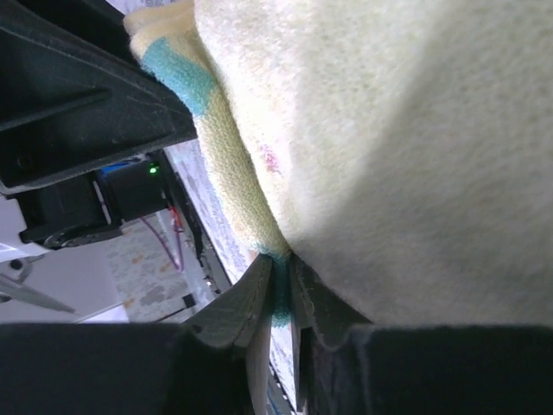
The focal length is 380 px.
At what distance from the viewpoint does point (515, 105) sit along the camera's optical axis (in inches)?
2.26

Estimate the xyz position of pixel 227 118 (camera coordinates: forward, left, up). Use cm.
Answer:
(13.3, 1.7, 3.1)

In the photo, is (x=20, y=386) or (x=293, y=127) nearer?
(x=20, y=386)

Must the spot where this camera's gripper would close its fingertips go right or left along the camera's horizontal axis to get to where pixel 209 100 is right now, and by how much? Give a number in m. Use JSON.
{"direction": "left", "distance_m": 0.025}

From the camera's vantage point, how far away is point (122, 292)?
6.998 feet

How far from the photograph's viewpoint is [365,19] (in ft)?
0.250

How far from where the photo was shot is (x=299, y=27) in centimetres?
9.0

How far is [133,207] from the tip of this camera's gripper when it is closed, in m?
0.322

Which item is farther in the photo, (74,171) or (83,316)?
(83,316)

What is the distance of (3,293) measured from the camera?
0.735 m

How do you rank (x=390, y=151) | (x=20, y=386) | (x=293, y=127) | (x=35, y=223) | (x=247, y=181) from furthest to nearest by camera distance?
(x=35, y=223)
(x=247, y=181)
(x=293, y=127)
(x=390, y=151)
(x=20, y=386)

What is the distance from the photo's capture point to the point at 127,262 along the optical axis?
2203mm

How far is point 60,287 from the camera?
84.61 inches

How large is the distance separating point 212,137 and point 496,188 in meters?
0.096

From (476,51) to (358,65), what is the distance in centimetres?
2.7

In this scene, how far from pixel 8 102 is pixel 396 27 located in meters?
0.137

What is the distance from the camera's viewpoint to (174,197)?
41.9cm

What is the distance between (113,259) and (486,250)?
2379mm

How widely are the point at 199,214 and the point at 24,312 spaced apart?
2.231 metres

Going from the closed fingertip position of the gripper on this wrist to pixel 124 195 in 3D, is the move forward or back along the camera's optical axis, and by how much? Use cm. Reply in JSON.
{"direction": "forward", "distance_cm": 27.1}

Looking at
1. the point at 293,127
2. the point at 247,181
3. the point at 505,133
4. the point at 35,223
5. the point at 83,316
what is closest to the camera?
the point at 505,133

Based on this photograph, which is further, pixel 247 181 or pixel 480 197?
pixel 247 181

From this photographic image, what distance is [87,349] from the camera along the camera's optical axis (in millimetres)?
33

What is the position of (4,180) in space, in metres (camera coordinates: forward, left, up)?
(0.139, 0.100, 0.010)

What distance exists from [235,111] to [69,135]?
64mm

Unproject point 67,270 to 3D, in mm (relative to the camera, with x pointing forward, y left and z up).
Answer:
(2186, 1214, -365)

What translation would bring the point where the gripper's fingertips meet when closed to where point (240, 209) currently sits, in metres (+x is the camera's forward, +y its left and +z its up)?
(-0.009, 0.016, 0.018)
